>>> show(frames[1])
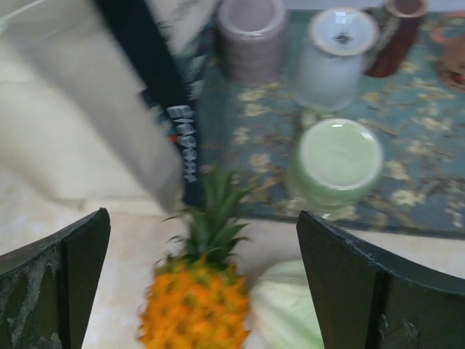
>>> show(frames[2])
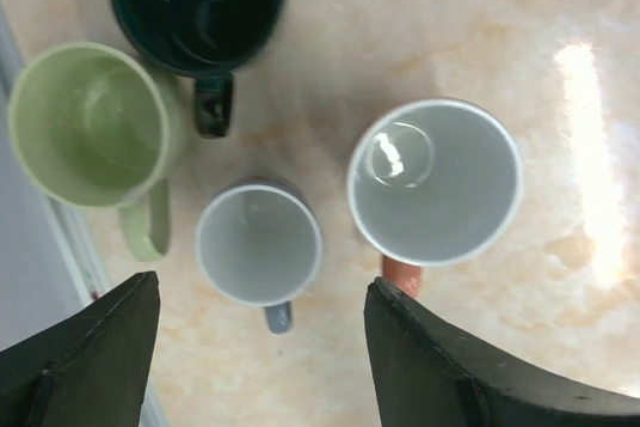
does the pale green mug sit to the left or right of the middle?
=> left
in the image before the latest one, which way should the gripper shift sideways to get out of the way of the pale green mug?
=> left
